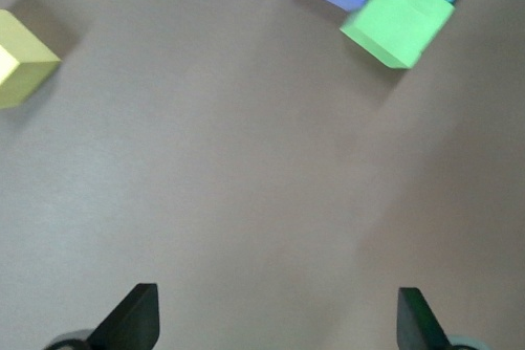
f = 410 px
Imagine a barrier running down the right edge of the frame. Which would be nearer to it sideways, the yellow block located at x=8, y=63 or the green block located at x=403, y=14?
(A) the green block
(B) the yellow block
A
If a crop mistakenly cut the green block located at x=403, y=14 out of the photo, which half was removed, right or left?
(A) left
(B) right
B
